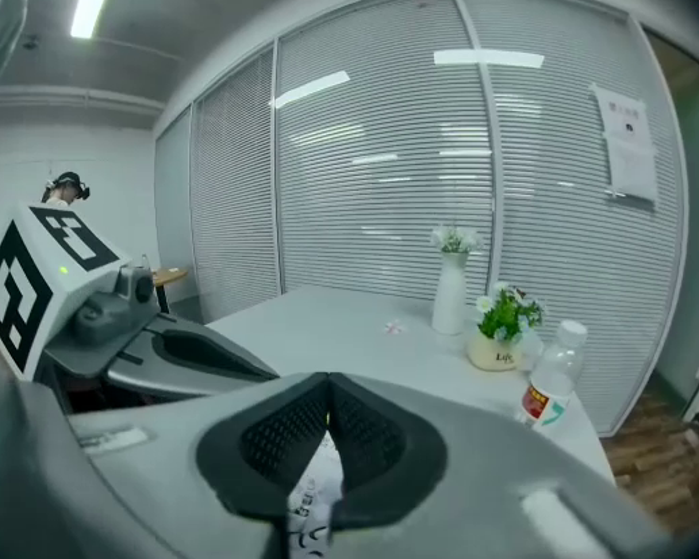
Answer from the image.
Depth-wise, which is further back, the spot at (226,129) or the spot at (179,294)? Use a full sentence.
Of the spot at (226,129) and the spot at (179,294), the camera is farther from the spot at (179,294).
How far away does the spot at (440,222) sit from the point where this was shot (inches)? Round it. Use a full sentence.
Along the camera's viewing axis, the spot at (440,222) is 32 in out.
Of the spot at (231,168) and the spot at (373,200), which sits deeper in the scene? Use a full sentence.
Of the spot at (231,168) and the spot at (373,200), the one with the larger depth is the spot at (231,168).
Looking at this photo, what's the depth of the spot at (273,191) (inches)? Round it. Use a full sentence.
Along the camera's viewing axis, the spot at (273,191) is 42 in out.
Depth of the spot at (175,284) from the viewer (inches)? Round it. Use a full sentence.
From where the picture was taken, the spot at (175,284) is about 76 in away.
